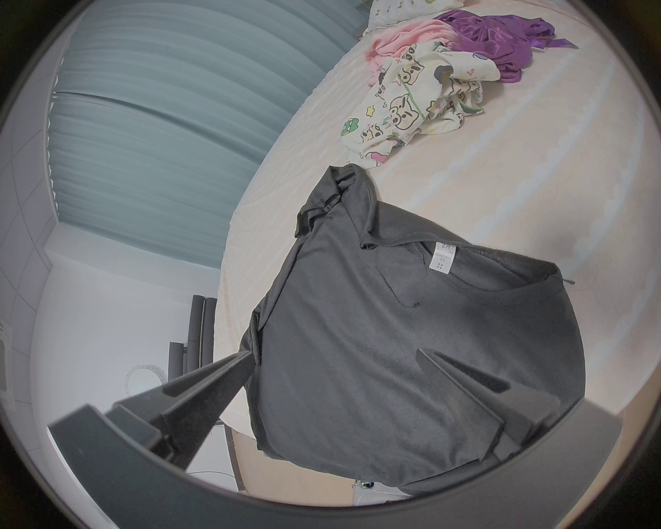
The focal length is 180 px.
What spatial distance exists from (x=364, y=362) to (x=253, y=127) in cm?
163.6

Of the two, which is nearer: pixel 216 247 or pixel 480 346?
pixel 480 346

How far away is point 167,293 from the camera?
1.782 meters

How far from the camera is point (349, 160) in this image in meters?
0.308

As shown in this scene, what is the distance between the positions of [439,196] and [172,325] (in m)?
2.815

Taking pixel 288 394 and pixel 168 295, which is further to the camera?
pixel 168 295

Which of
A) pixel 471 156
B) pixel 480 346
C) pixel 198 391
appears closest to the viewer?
pixel 198 391

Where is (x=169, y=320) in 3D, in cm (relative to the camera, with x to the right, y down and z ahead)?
(-208.3, 71.9, 176.6)

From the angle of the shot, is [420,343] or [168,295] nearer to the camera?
[420,343]

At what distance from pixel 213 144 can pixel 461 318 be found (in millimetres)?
1771

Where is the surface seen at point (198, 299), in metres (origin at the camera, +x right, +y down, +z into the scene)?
(-1.707, 0.450, 1.984)

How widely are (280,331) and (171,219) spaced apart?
2143 mm

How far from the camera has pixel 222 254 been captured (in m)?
2.229

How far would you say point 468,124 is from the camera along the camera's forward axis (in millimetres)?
152

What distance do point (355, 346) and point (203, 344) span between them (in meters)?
2.299

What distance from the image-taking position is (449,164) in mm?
169

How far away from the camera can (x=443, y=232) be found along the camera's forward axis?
15.9cm

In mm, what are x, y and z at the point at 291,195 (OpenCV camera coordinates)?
(-110, -199, 486)

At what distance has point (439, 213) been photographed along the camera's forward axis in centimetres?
17.1

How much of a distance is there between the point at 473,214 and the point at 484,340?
0.384 feet

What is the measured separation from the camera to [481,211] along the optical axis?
13.7cm

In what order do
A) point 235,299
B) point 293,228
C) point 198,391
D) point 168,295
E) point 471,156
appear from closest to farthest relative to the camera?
point 198,391 → point 471,156 → point 293,228 → point 235,299 → point 168,295

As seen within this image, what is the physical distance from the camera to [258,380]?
37.0 centimetres
